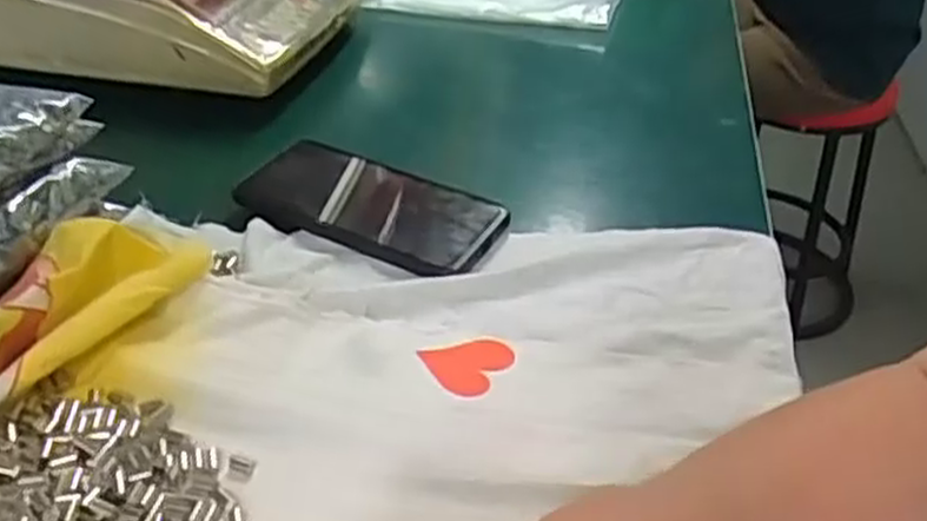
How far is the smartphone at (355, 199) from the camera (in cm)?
55.4
